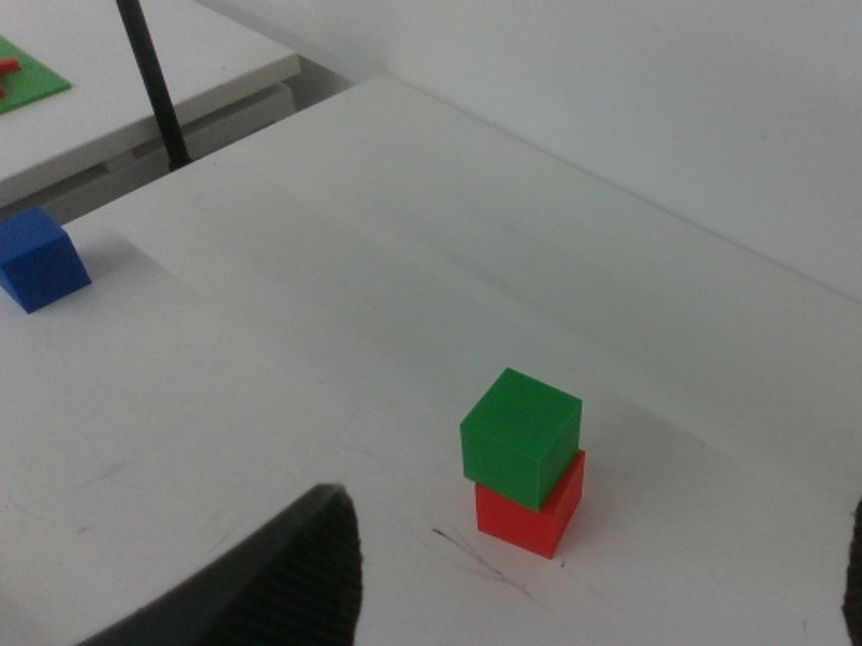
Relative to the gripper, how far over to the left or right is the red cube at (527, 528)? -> 28 mm to the left.
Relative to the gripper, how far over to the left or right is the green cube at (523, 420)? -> 28 mm to the left.
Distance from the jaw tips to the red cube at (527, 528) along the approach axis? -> 301 mm.
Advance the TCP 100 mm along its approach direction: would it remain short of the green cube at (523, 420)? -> Yes.
